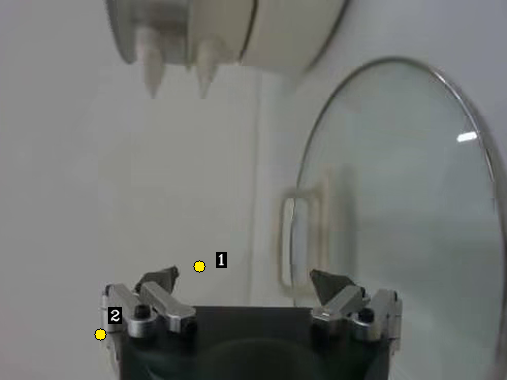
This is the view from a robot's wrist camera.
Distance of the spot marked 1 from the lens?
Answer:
Close to 65.5 centimeters.
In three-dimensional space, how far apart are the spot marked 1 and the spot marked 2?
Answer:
Close to 22.3 centimeters.
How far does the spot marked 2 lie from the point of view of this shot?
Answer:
The spot marked 2 sits about 62.0 centimeters away.
